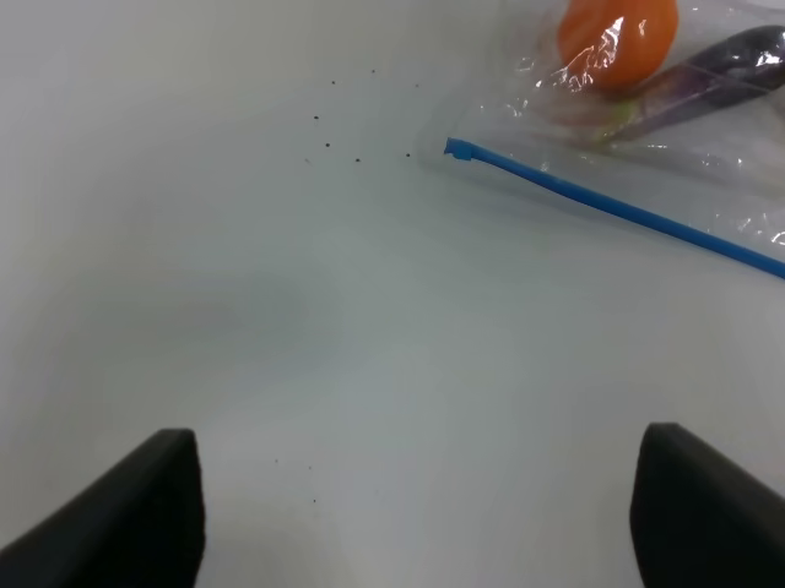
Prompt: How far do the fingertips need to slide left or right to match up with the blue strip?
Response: Roughly 3.9cm to the right for the blue strip.

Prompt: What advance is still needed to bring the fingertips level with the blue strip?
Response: Looks like 37.6cm.

